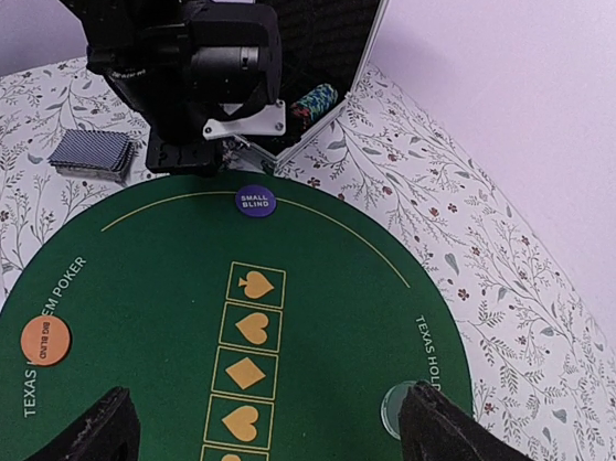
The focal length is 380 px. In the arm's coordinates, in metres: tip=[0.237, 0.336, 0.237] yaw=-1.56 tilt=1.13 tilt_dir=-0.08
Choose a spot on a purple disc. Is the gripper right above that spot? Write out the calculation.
Purple disc: pixel (256, 201)
Spot straight below the gripper: (219, 450)
Error right in the image ≈ 0.030 m
Error up in the image ≈ 0.264 m
Image right, in the arm's axes = (cos(yaw), sin(yaw)) = (cos(-1.56), sin(-1.56)) = (0.011, -1.000)
Image up, in the arm's axes = (-sin(yaw), cos(yaw)) = (1.000, 0.011)
Move = error right × image right + error up × image up = 0.030 × (0.011, -1.000) + 0.264 × (1.000, 0.011) = (0.264, -0.027) m
Target = tip + move = (0.237, 0.336) + (0.264, -0.027) = (0.501, 0.309) m
Length of the move = √(0.264² + (-0.027)²) = 0.265 m
Lined up (within 0.02 m)? 0.265 ≥ 0.02, so no
